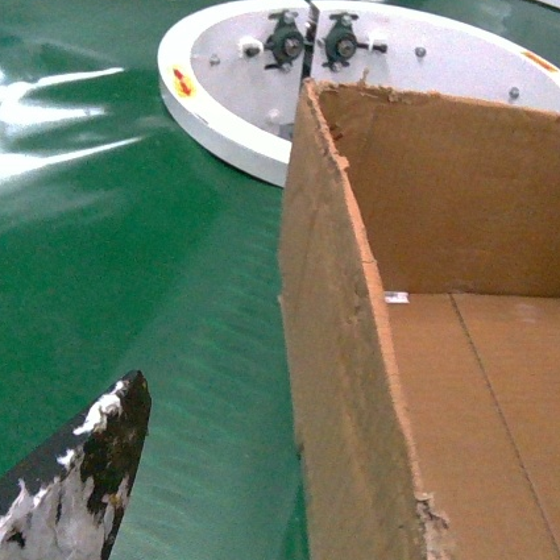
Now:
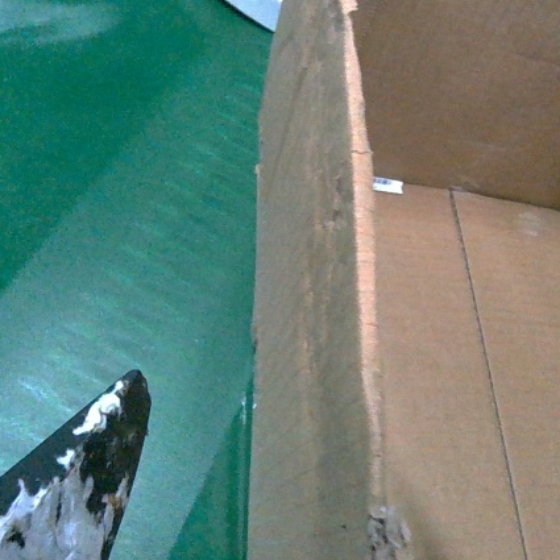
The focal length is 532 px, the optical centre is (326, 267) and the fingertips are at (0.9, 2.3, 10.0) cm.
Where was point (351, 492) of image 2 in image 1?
[401, 498]
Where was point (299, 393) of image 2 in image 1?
[349, 458]
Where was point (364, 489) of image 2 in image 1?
[409, 486]
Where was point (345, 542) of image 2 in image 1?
[403, 535]
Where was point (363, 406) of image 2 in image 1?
[399, 430]
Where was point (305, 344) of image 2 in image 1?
[348, 417]
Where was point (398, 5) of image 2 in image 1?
[378, 155]
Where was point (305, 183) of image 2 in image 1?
[328, 295]
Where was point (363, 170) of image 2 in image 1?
[372, 274]
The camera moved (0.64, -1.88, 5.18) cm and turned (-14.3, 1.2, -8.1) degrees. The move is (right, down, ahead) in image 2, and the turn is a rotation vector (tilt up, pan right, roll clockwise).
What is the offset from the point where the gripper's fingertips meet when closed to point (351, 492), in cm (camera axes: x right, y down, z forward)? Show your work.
Same point in image 1: (401, 498)
Lens distortion: small
Corrected for the turn = (401, 498) rotated by (14.3, -1.2, 8.1) degrees = (363, 360)
Parallax in y = 360 − 492 = -132 px
Pixels from centre = 360 − 267 = 93 px
Depth = (focal length × move down − pixels from centre × move ahead) ÷ parallax = (532 × (-1.88) − 93 × 5.18) ÷ (-132) = (-1000.16 − 481.74) ÷ (-132) = -1481.9 ÷ (-132) = 11.2 cm
Right of the camera = (x − centre x) × depth ÷ focal length = (351 − 326) × 11.2 ÷ 532 = 0.5 cm
Down from the camera = (y − centre y) × depth ÷ focal length = (492 − 267) × 11.2 ÷ 532 = 4.7 cm
From the fingertips = (right, down, depth) − fingertips = (0.5, 4.7, 11.2) − (0.9, 2.3, 10.0) = (-0.4, 2.4, 1.2) cm
Would closing now pinch that exact spot? no
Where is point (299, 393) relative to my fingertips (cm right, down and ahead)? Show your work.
Same point in image 1: (349, 458)
Lens distortion: small
Corrected for the turn = (349, 458) rotated by (14.3, -1.2, 8.1) degrees = (320, 319)
Parallax in y = 319 − 393 = -74 px
Pixels from centre = 319 − 267 = 52 px
Depth = (focal length × move down − pixels from centre × move ahead) ÷ parallax = (532 × (-1.88) − 52 × 5.18) ÷ (-74) = (-1000.16 − 269.36) ÷ (-74) = -1269.52 ÷ (-74) = 17.2 cm
Right of the camera = (x − centre x) × depth ÷ focal length = (299 − 326) × 17.2 ÷ 532 = -0.9 cm
Down from the camera = (y − centre y) × depth ÷ focal length = (393 − 267) × 17.2 ÷ 532 = 4.1 cm
From the fingertips = (right, down, depth) − fingertips = (-0.9, 4.1, 17.2) − (0.9, 2.3, 10.0) = (-1.8, 1.8, 7.2) cm
Would closing now pinch that exact spot? no
